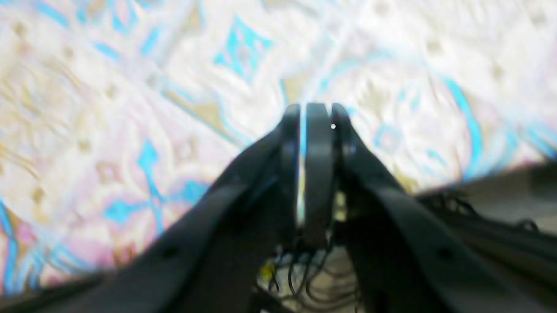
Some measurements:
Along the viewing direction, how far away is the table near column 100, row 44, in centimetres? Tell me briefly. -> The camera is 19.5 cm from the table near column 100, row 44.
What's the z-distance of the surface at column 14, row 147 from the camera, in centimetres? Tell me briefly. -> Its depth is about 20.1 cm.
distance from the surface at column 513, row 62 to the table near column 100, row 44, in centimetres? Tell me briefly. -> roughly 22.0 cm
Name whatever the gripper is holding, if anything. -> Nothing visible
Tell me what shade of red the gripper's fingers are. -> The gripper's fingers aren't red; they are black or very dark.
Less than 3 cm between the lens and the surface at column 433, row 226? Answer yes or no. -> No
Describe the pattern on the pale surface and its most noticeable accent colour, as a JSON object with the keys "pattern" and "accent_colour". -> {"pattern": "ornate floral", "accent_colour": "light blue"}
